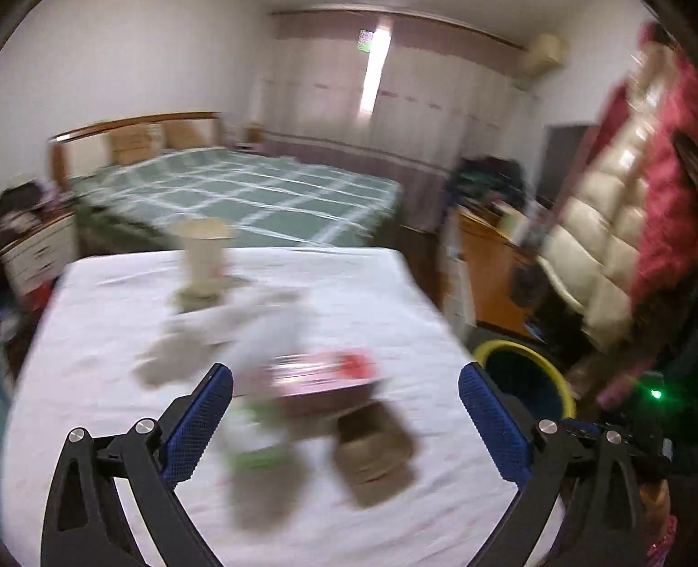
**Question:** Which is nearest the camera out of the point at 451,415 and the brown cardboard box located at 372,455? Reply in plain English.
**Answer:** Between the point at 451,415 and the brown cardboard box located at 372,455, the one closer to the camera is the brown cardboard box located at 372,455.

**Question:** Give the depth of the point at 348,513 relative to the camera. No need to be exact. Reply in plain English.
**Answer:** The distance from the camera to the point at 348,513 is 17 cm.

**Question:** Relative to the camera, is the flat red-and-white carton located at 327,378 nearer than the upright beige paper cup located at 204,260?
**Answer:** yes

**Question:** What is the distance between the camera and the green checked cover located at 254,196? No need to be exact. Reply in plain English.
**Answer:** The distance from the camera to the green checked cover located at 254,196 is 135 cm.

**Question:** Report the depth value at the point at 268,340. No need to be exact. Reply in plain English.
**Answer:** Looking through the camera, the point at 268,340 is about 27 cm away.

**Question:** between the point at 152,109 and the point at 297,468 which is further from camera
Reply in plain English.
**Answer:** In this photo, of the point at 152,109 and the point at 297,468, the more distant one is the point at 152,109.

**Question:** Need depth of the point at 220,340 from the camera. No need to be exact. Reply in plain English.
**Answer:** The camera sees the point at 220,340 at a depth of 26 cm.

